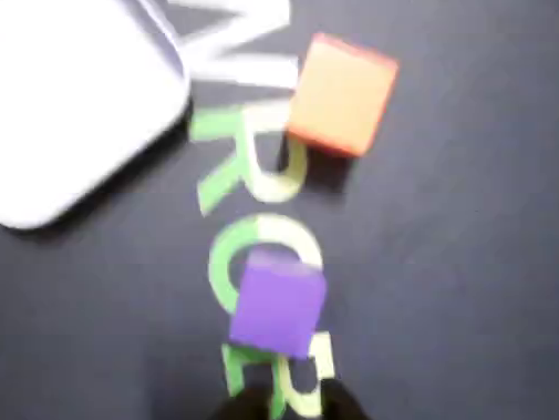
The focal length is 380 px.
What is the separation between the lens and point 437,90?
12.7 centimetres

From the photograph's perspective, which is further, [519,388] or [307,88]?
[519,388]

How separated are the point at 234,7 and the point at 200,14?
1.1cm

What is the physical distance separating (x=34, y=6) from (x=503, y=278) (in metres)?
0.18

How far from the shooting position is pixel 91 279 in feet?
0.44

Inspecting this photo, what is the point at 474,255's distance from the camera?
5.30 inches

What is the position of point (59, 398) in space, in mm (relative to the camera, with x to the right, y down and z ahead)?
(-82, 70, 137)

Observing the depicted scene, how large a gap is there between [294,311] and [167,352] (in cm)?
5.7

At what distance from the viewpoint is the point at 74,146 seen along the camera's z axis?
13.0cm

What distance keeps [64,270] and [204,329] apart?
0.05 meters

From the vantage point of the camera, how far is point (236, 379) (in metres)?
0.14

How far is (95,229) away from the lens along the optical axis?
0.13 m

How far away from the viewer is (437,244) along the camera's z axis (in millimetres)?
134

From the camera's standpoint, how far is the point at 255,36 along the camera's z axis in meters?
0.12

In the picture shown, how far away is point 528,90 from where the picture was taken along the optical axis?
0.422 ft

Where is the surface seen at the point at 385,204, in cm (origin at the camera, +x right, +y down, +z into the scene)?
(3.6, -0.2, 13.2)

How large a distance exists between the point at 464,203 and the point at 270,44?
0.08m

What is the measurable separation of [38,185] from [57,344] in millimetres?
57

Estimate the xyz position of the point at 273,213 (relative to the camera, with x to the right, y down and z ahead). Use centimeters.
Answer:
(-0.2, 0.1, 13.3)
